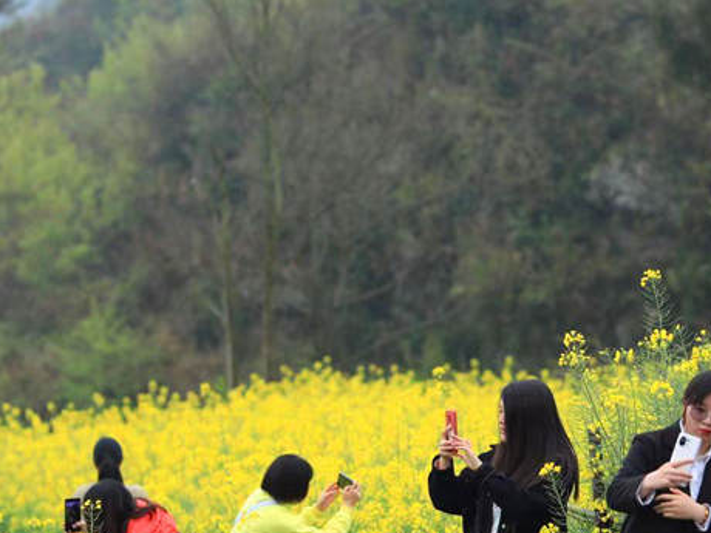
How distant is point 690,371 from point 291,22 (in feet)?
92.6

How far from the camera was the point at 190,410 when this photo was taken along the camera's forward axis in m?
18.5

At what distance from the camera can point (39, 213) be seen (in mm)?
39134

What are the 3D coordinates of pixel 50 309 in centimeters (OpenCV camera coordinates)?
(-752, 107, 3755)

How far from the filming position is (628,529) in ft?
17.9

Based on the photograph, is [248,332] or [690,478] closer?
[690,478]

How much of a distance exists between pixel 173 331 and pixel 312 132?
22.0ft

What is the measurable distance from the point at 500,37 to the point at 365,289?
6967mm

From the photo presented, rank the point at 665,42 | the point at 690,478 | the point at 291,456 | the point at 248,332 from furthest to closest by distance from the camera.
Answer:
the point at 248,332, the point at 665,42, the point at 291,456, the point at 690,478

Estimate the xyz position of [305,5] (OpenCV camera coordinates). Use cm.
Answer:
(-119, -619, 3606)

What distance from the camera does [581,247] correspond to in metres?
30.4

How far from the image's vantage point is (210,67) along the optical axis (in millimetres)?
38515

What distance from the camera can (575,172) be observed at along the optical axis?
31948 mm

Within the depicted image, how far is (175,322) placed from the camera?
1386 inches

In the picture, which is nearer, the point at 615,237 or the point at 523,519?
the point at 523,519

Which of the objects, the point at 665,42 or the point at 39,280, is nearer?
the point at 665,42

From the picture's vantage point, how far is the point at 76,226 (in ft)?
126

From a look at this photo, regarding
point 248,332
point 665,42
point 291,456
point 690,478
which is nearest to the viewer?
point 690,478

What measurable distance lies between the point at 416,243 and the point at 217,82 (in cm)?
723

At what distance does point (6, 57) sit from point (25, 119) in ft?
20.9

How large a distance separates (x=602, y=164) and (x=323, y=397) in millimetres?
15969

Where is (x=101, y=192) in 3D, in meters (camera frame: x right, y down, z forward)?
(-6.61, -1.93, 39.59)

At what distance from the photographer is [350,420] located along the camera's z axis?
525 inches
